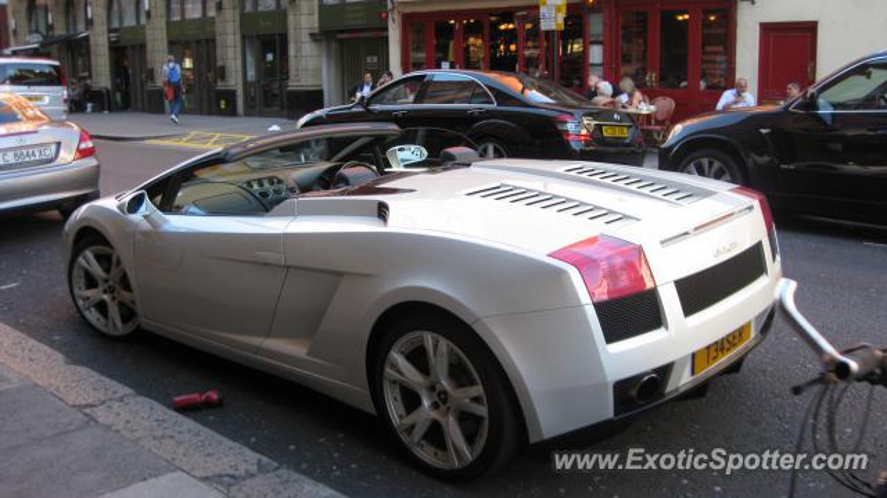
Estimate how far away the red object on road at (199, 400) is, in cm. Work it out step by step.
Edges: (171, 405), (222, 397)
Physical span ≈ 24.9 cm
Span in the image = sqrt((222 - 171)^2 + (405 - 397)^2) = 52 px
Focal length ≈ 890 px
Depth = focal length * physical span / span in the image = 890 * 24.9 / 52 = 426.2 cm
